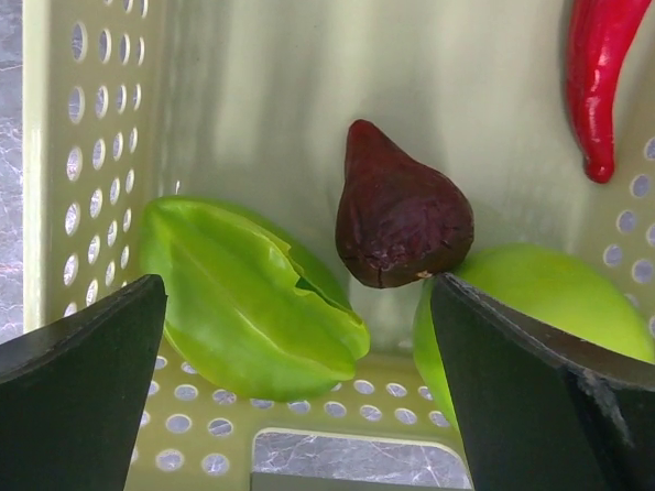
So is the green fruit seen at (533, 276) left of the fingers, or right of them?
right
Approach-axis distance from fingertips to the green fruit seen at (533, 276), please.
Roughly 0.6 cm.
How far apart sideways are the gripper tips and the green vegetable seen at (268, 331), and in what direction?
Should be 1.0 cm to the left.
